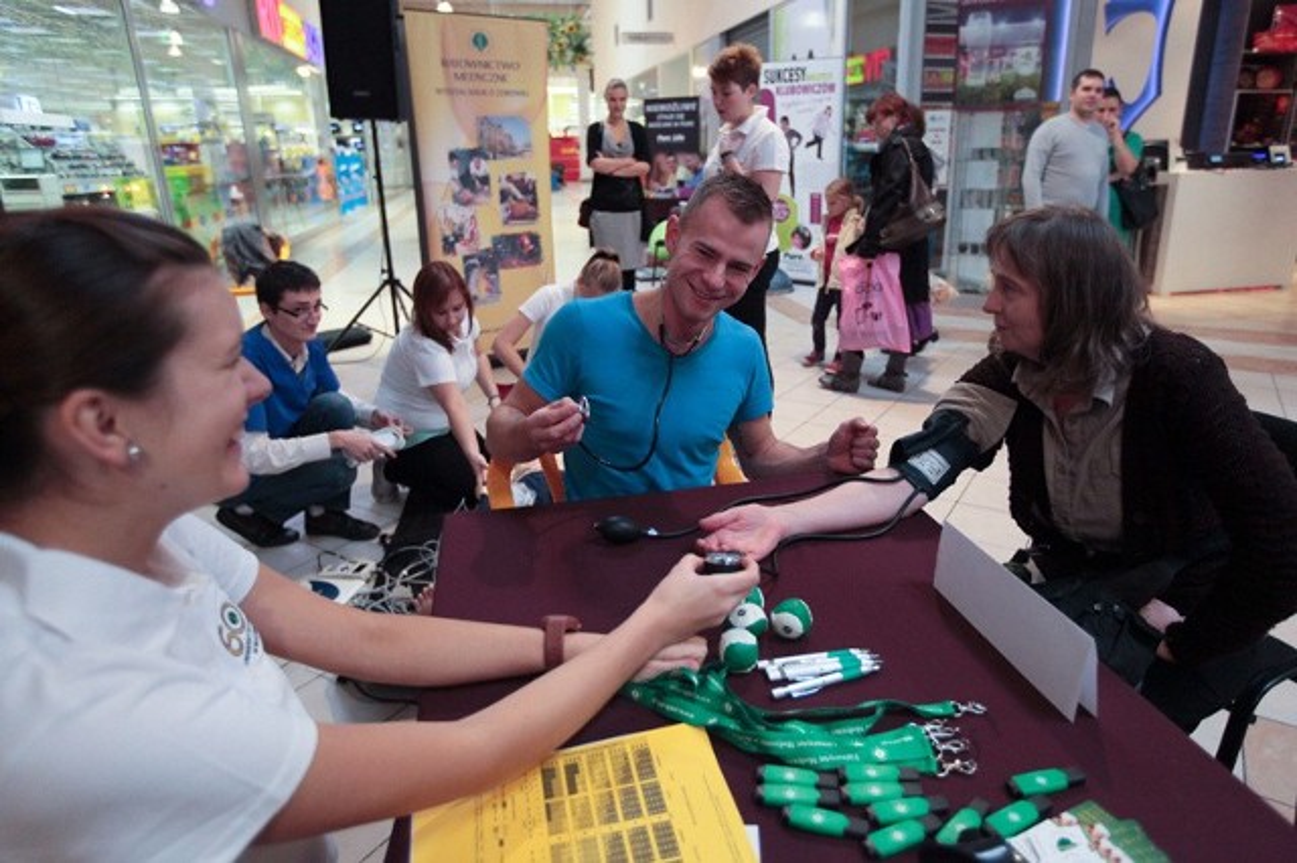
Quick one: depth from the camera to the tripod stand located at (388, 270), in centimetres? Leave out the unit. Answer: 472.1
